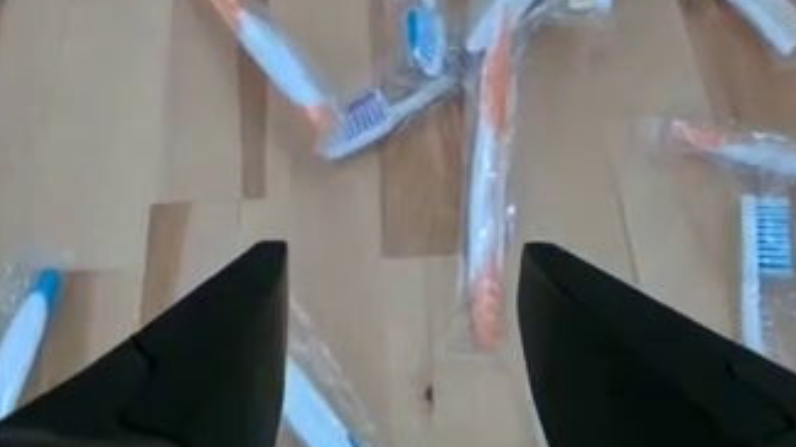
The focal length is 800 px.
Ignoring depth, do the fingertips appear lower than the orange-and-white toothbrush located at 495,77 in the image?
yes

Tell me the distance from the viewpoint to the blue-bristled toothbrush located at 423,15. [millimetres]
325

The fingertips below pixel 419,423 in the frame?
no

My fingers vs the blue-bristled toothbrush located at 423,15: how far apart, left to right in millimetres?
27 right

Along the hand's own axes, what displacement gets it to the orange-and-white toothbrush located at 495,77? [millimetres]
52 right, 30 down, 197 forward

